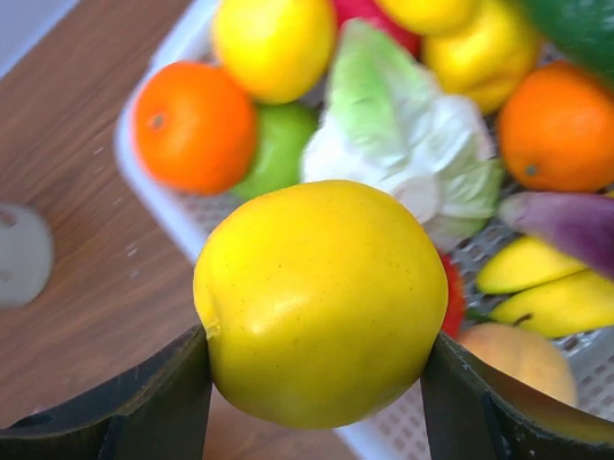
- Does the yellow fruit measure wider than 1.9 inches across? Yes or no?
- yes
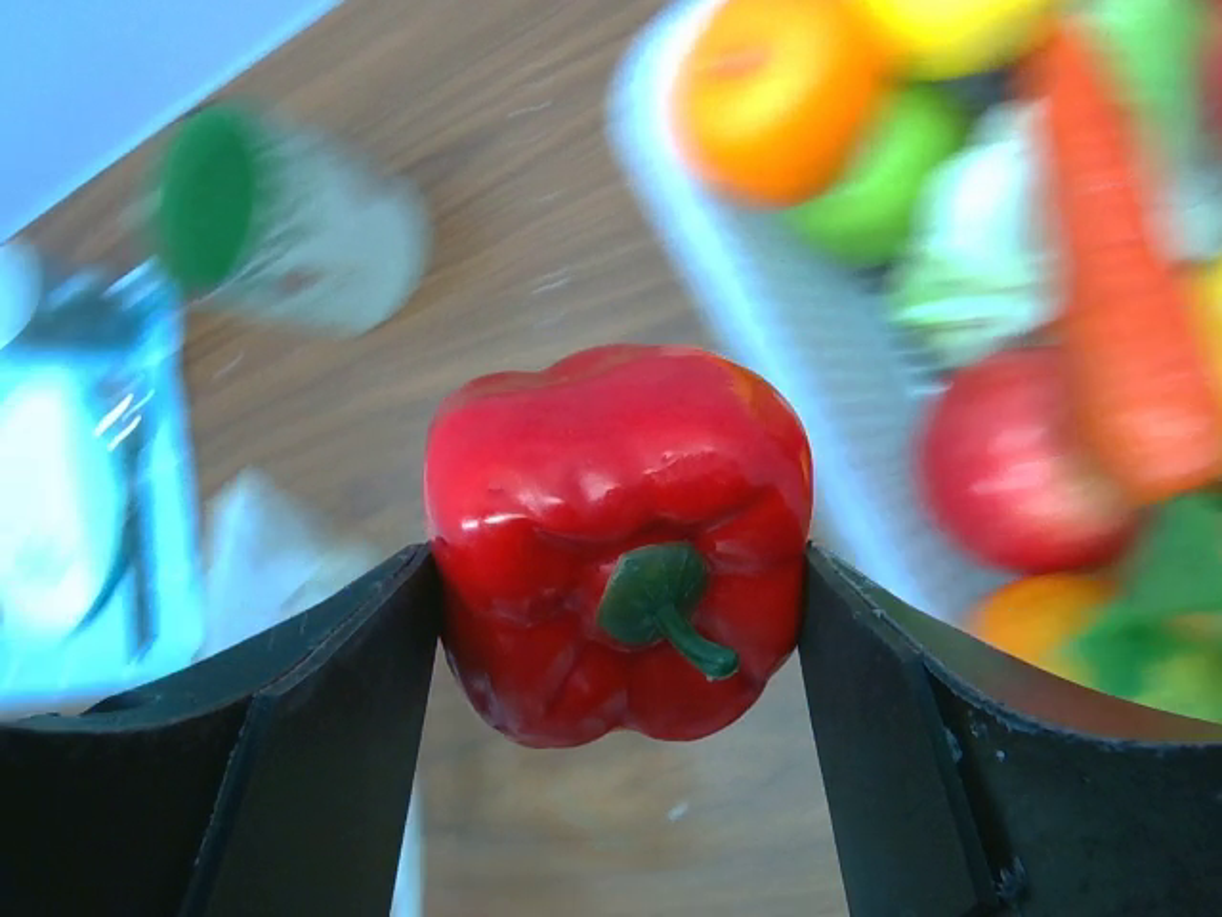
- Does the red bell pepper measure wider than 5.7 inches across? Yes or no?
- no
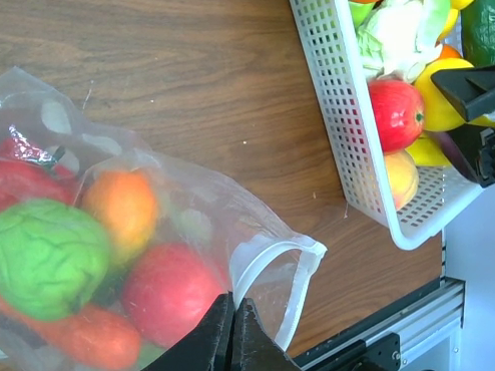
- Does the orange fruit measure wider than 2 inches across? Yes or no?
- no
